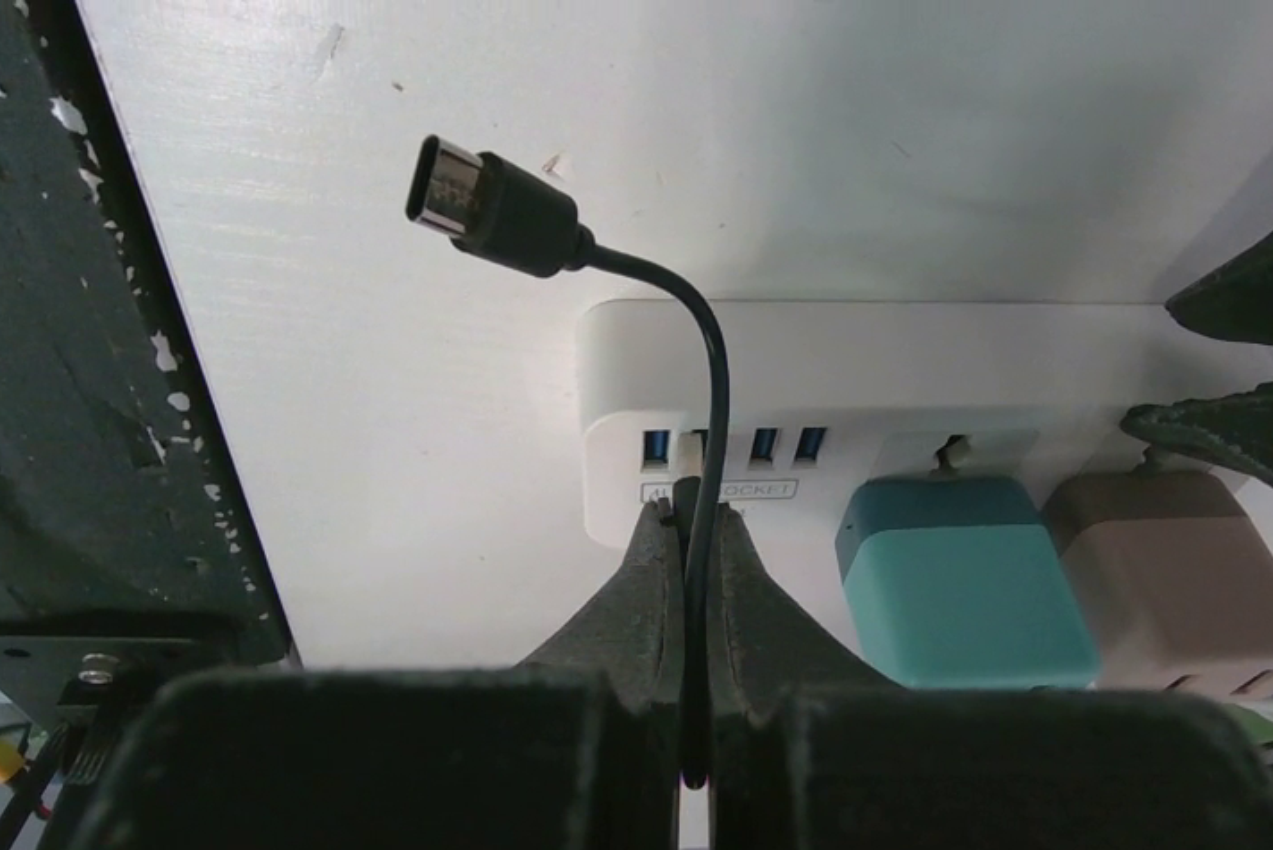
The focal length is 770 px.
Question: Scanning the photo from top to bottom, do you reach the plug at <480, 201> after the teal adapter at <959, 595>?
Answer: no

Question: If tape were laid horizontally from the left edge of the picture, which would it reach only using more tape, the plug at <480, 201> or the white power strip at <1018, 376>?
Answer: the white power strip

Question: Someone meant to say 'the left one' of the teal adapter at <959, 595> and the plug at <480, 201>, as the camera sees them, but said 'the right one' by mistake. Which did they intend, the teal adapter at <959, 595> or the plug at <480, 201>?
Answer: the plug

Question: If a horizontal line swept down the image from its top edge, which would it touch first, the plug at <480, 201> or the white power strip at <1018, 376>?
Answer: the plug

